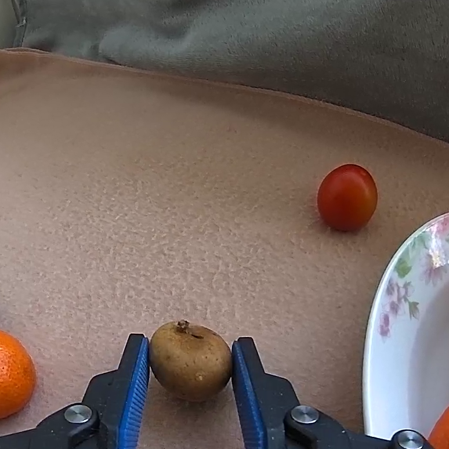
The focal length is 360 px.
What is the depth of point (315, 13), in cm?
16.1
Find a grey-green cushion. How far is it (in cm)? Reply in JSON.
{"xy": [387, 6], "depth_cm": 13.3}
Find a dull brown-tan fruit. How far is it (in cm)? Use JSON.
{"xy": [191, 361], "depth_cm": 10.9}
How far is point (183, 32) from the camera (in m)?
0.227
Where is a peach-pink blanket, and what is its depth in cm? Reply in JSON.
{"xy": [126, 192], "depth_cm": 19.8}
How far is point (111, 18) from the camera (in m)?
0.261
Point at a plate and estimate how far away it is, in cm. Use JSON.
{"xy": [416, 296], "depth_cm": 11.8}
